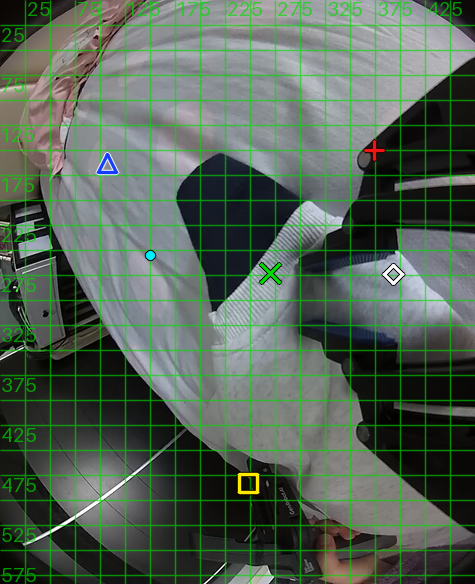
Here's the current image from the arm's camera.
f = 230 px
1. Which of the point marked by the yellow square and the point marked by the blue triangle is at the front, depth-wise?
The point marked by the blue triangle.
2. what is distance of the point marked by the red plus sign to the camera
Around 5.6 cm.
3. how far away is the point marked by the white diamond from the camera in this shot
Around 9.3 cm.
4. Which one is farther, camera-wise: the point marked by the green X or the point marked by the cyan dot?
The point marked by the cyan dot.
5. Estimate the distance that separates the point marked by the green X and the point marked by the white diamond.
Around 6.5 cm.
